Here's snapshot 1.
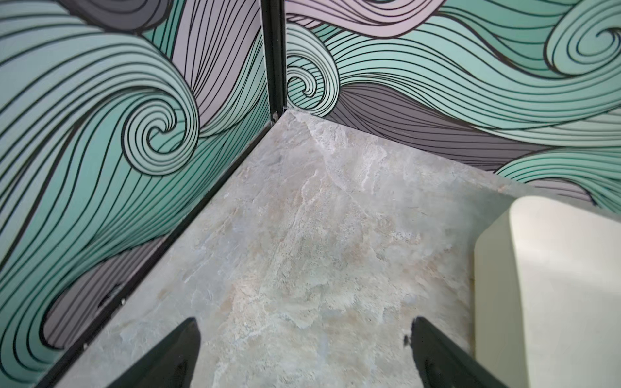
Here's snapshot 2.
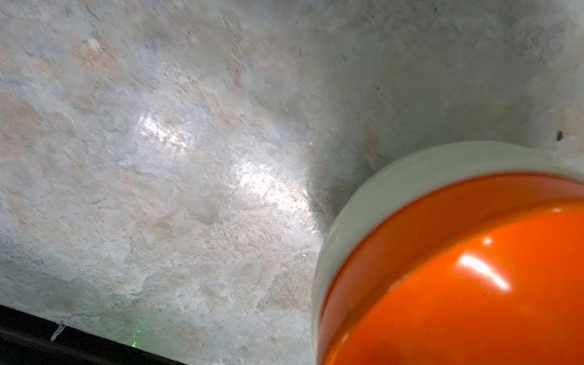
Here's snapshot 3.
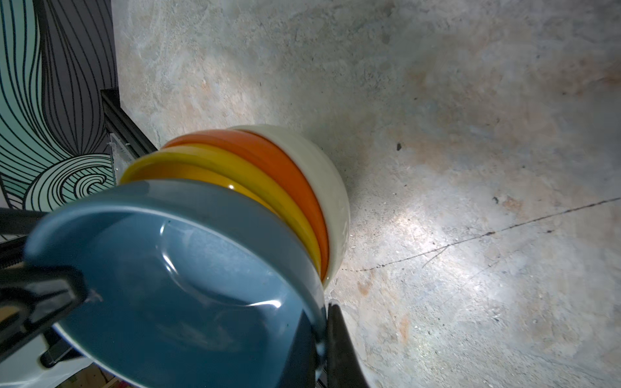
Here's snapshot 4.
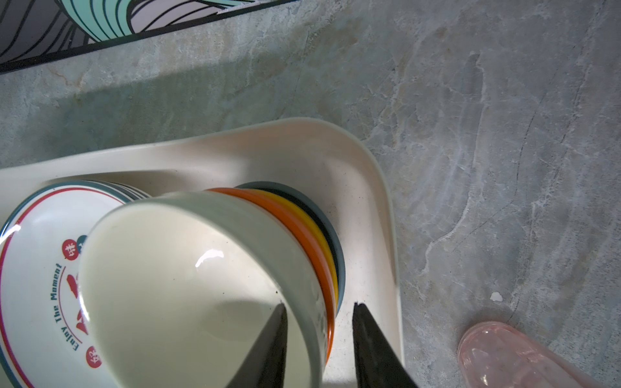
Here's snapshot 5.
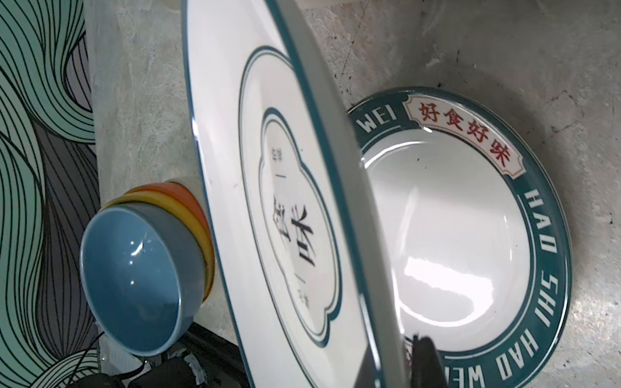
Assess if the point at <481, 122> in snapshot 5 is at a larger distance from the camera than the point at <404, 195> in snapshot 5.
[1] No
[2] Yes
1
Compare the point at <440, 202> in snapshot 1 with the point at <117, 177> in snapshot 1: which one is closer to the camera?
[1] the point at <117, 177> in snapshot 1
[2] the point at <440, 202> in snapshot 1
1
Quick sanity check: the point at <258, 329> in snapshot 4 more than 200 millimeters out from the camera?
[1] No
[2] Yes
1
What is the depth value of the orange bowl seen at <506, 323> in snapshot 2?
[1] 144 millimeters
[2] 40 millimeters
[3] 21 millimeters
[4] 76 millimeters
1
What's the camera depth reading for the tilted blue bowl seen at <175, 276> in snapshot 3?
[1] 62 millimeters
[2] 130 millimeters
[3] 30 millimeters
2
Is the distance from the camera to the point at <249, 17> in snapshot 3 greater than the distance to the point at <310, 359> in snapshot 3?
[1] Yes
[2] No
1
